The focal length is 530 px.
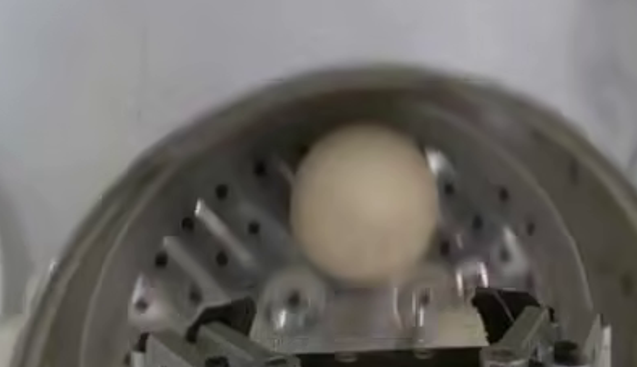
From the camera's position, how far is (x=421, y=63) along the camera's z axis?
0.43 meters

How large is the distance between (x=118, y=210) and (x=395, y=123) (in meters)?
0.14

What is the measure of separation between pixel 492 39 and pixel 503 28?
0.01 metres

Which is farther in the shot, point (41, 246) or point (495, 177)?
point (41, 246)

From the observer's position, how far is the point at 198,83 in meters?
0.41

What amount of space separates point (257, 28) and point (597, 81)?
297 millimetres

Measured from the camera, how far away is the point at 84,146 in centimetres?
40.5

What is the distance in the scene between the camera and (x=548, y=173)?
0.28 m

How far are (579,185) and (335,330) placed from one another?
0.478 ft

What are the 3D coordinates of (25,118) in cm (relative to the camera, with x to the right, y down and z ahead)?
(-21.5, -4.7, 39.7)

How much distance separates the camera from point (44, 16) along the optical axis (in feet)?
1.29

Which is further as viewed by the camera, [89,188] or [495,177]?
[89,188]

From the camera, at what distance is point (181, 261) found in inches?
10.67

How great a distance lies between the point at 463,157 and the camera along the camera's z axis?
0.946 feet

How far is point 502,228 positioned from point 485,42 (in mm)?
209

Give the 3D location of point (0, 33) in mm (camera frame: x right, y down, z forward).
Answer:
(-229, -108, 390)

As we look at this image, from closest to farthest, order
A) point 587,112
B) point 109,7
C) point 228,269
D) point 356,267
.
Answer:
point 356,267
point 228,269
point 109,7
point 587,112

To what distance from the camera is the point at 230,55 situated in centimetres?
41.4

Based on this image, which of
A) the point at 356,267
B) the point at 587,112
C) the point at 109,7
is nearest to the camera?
the point at 356,267

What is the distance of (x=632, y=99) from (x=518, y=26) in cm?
12.7

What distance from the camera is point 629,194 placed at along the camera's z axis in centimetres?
22.5

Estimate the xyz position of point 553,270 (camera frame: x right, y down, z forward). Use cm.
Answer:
(13.4, 5.0, 29.9)

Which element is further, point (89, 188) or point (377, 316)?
point (89, 188)
